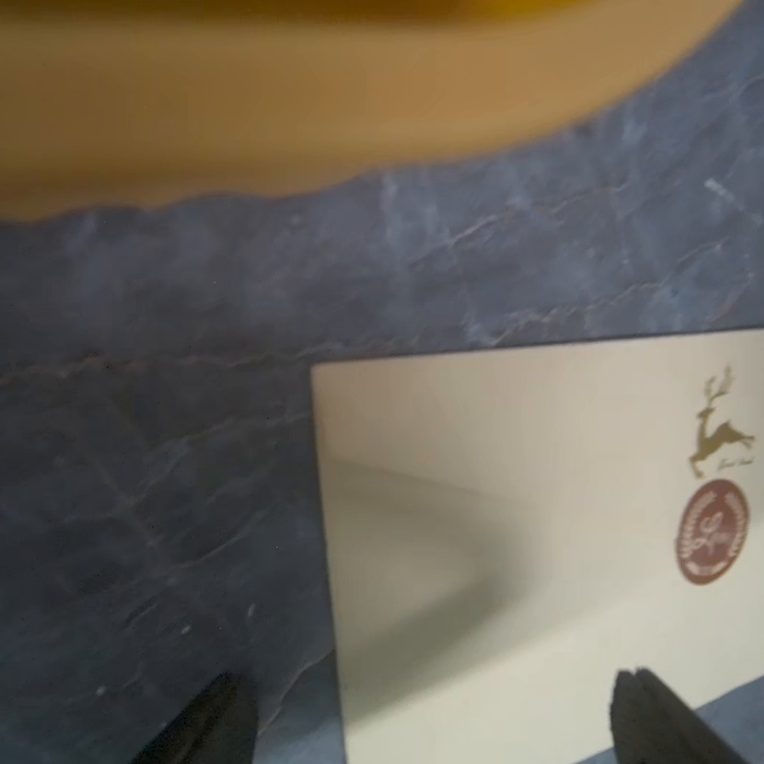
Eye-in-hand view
[request] If someone wants the gripper to touch the brown round seal, which way, right or left, should they move it in the camera's view?
[reply] Right.
[request] If the box drawn around the beige envelope is expanded until it covers the brown round seal too, which vertical edge of the box stays where it was, the left or right one?
[reply] Left.
[request] Say someone nudges the beige envelope straight away from the middle of the picture. Would it slide right or left?
[reply] Right.
